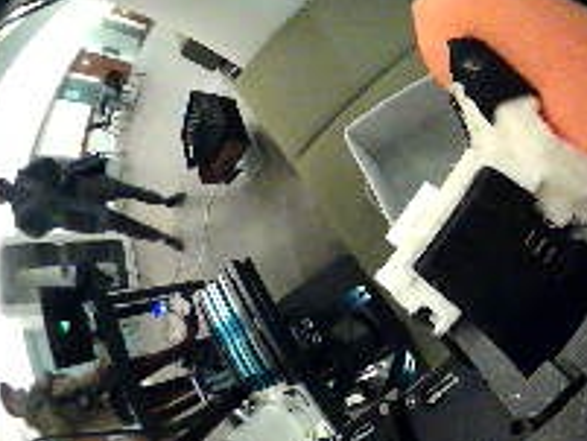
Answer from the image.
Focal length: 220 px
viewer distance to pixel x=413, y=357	20.5 inches
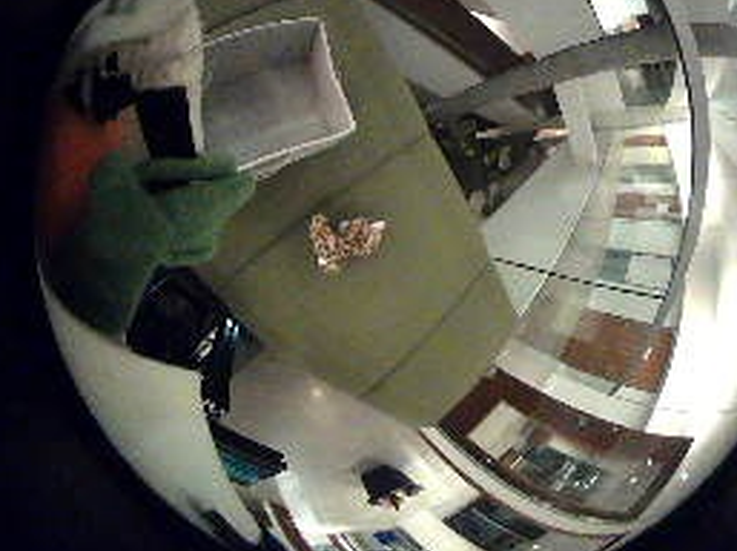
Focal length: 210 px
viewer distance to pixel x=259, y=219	18.8 inches
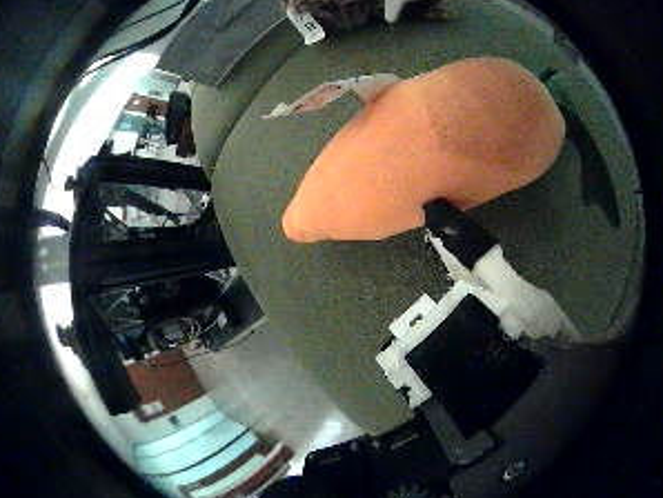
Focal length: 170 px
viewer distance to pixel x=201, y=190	14.4 inches
